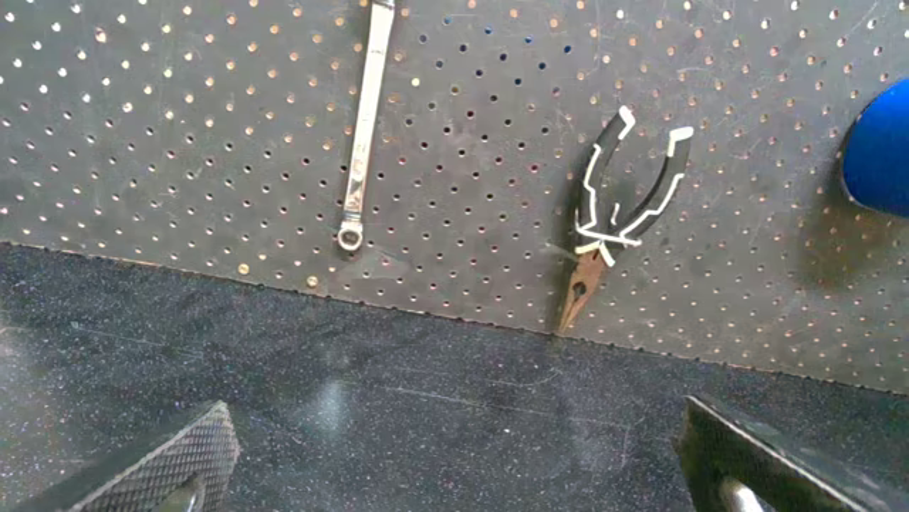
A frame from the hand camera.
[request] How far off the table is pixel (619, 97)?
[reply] It's 185 millimeters up.
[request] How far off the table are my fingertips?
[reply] The drop is 148 millimeters.
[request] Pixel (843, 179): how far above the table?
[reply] Its height is 166 millimeters.
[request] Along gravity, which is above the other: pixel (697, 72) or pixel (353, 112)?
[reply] It's pixel (697, 72).
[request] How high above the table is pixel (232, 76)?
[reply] Its height is 148 millimeters.
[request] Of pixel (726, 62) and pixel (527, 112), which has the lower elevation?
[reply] Pixel (527, 112) is lower.
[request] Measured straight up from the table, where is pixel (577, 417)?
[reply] Its height is 0 millimeters.
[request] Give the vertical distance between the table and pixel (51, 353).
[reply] It's 0 millimeters up.
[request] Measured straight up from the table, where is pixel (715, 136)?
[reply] Its height is 175 millimeters.
